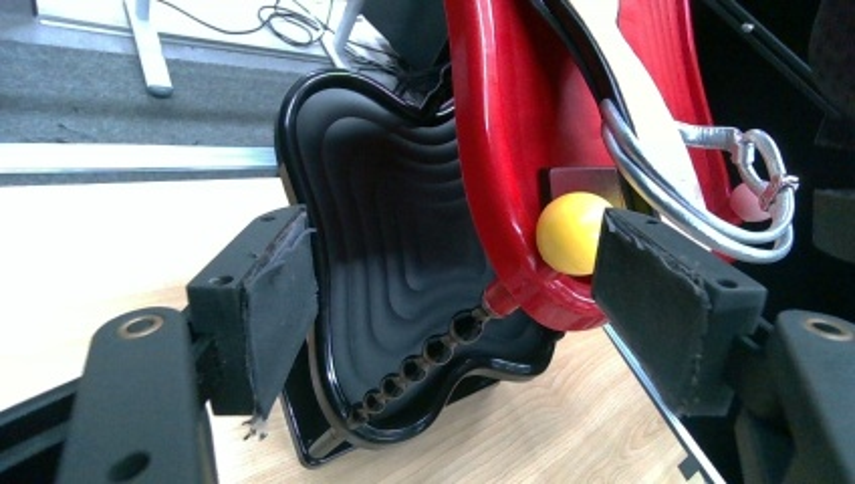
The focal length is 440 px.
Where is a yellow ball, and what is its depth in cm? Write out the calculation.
Location: (571, 216)
Endpoints: (558, 271), (580, 192)
Span in pixels = sqrt((580 - 558)^2 + (271 - 192)^2) = 82 px
Actual span ≈ 3.1 cm
Distance = focal length * actual span / span in pixels = 440 * 3.1 / 82 = 16.6 cm
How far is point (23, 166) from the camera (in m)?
1.014
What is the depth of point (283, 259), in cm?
8.8
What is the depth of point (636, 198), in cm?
16.7
